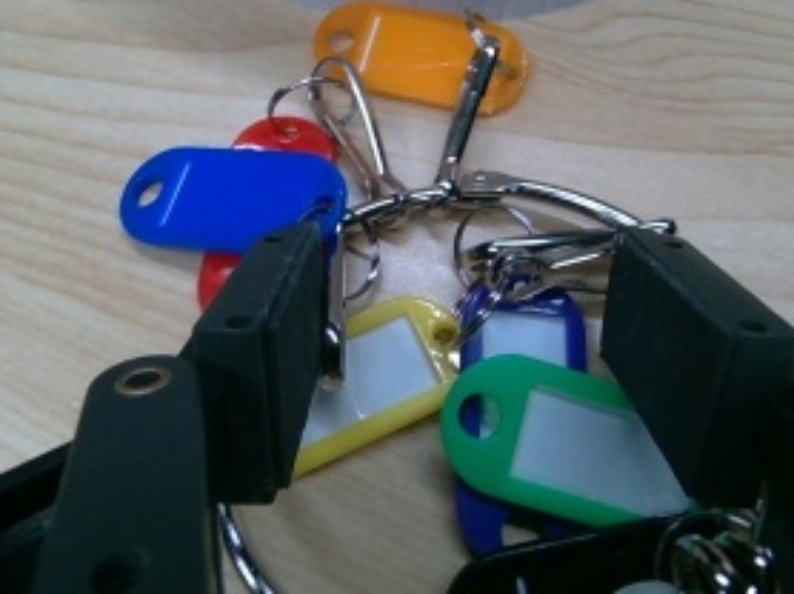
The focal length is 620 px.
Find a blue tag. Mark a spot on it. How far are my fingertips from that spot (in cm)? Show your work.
Where the fingertips would meet: at (465, 287), depth ≈ 11.2 cm
Blue tag: at (209, 198), depth ≈ 11.5 cm
Ahead = object depth - fingertip depth = 11.5 - 11.2 = 0.3 cm
Right of the fingertips ≈ -4.7 cm
Down from the fingertips ≈ -1.6 cm
Distance = √(ahead² + right² + down²) = √(0.3² + (-4.7)² + (-1.6)²) = 5.0 cm
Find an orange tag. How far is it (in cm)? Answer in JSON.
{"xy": [406, 44], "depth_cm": 13.5}
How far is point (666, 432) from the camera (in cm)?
7.9
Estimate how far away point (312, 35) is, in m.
0.144
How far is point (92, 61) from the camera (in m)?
0.142
